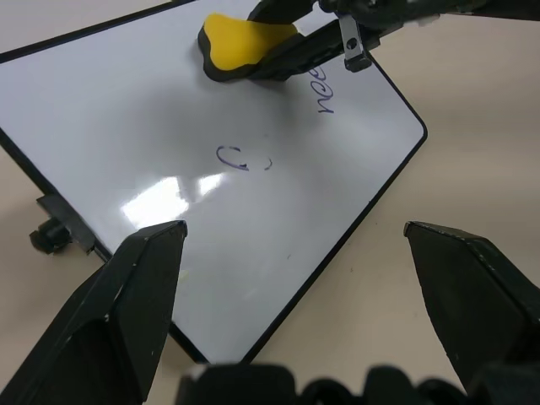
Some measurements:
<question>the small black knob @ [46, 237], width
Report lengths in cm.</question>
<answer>about 1.5 cm</answer>
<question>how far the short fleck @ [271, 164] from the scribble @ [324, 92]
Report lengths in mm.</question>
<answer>about 87 mm</answer>
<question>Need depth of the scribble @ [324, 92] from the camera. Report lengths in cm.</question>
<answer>about 26.1 cm</answer>
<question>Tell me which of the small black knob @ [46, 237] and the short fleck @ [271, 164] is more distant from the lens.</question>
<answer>the short fleck</answer>
